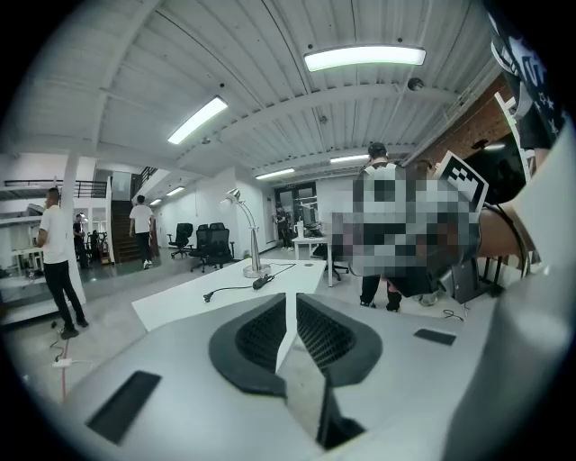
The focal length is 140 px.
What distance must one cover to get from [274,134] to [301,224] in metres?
2.045

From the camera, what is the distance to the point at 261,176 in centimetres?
381.9

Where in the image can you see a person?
(56, 262)

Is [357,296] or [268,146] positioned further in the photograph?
[268,146]

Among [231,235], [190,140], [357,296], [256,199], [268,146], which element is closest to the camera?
[357,296]

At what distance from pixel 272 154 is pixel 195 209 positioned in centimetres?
316.6

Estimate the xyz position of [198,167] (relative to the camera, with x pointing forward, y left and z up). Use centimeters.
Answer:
(332.7, 263.6, 177.8)

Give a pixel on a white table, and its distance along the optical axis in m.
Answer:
(194,304), 0.391 m

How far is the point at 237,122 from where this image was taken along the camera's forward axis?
197.6cm

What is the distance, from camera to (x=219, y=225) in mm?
2847

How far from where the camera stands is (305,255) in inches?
146.53

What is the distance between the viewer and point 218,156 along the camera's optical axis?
3009 millimetres

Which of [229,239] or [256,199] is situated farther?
[256,199]

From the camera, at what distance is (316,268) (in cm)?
72.0

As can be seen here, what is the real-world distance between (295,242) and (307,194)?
336.9 centimetres

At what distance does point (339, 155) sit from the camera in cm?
333.2

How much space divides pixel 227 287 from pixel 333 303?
58.6cm

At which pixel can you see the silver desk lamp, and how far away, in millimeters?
[255, 254], 691 millimeters

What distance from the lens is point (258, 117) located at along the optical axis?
72.33 inches

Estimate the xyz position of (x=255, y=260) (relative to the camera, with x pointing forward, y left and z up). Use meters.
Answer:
(0.688, 0.178, -0.166)
